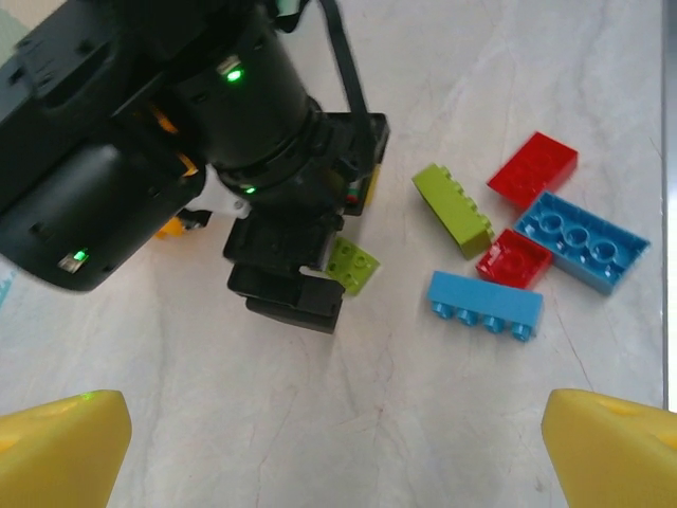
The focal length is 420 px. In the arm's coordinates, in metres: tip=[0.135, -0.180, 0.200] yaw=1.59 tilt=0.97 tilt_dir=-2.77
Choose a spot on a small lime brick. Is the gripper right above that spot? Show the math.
Small lime brick: at (352, 262)
Spot straight below the gripper: (476, 431)
Error right in the image ~ -0.072 m
Error up in the image ~ 0.118 m
Image right, in the arm's axes = (cos(yaw), sin(yaw)) = (cos(1.59), sin(1.59)) = (-0.019, 1.000)
Image up, in the arm's axes = (-sin(yaw), cos(yaw)) = (-1.000, -0.019)
Move = error right * image right + error up * image up = -0.072 * (-0.019, 1.000) + 0.118 * (-1.000, -0.019) = (-0.117, -0.074) m
New position = tip + move = (0.135, -0.180) + (-0.117, -0.074) = (0.018, -0.254) m
Length of the move = sqrt((-0.117)**2 + (-0.074)**2) = 0.138 m
Lined up (within 0.02 m)? 0.138 >= 0.02, so no
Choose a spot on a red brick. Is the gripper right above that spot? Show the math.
Red brick: at (533, 169)
Spot straight below the gripper: (476, 431)
Error right in the image ~ 0.062 m
Error up in the image ~ 0.152 m
Image right, in the arm's axes = (cos(yaw), sin(yaw)) = (cos(1.59), sin(1.59)) = (-0.019, 1.000)
Image up, in the arm's axes = (-sin(yaw), cos(yaw)) = (-1.000, -0.019)
Move = error right * image right + error up * image up = 0.062 * (-0.019, 1.000) + 0.152 * (-1.000, -0.019) = (-0.153, 0.059) m
New position = tip + move = (0.135, -0.180) + (-0.153, 0.059) = (-0.018, -0.121) m
Length of the move = sqrt((-0.153)**2 + 0.059**2) = 0.164 m
Lined up (within 0.02 m)? 0.164 >= 0.02, so no
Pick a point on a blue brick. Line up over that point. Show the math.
Blue brick: at (583, 239)
Spot straight below the gripper: (476, 431)
Error right in the image ~ 0.079 m
Error up in the image ~ 0.102 m
Image right, in the arm's axes = (cos(yaw), sin(yaw)) = (cos(1.59), sin(1.59)) = (-0.019, 1.000)
Image up, in the arm's axes = (-sin(yaw), cos(yaw)) = (-1.000, -0.019)
Move = error right * image right + error up * image up = 0.079 * (-0.019, 1.000) + 0.102 * (-1.000, -0.019) = (-0.104, 0.077) m
New position = tip + move = (0.135, -0.180) + (-0.104, 0.077) = (0.031, -0.103) m
Length of the move = sqrt((-0.104)**2 + 0.077**2) = 0.129 m
Lined up already (within 0.02 m)? 0.129 >= 0.02, so no
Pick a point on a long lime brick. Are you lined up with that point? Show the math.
Long lime brick: at (452, 209)
Spot straight below the gripper: (476, 431)
Error right in the image ~ 0.010 m (measured parallel to the ground, though from here the point appears left of the landing spot)
Error up in the image ~ 0.133 m
Image right, in the arm's axes = (cos(yaw), sin(yaw)) = (cos(1.59), sin(1.59)) = (-0.019, 1.000)
Image up, in the arm's axes = (-sin(yaw), cos(yaw)) = (-1.000, -0.019)
Move = error right * image right + error up * image up = 0.010 * (-0.019, 1.000) + 0.133 * (-1.000, -0.019) = (-0.133, 0.007) m
New position = tip + move = (0.135, -0.180) + (-0.133, 0.007) = (0.002, -0.173) m
Length of the move = sqrt((-0.133)**2 + 0.007**2) = 0.133 m
Lined up (within 0.02 m)? 0.133 >= 0.02, so no
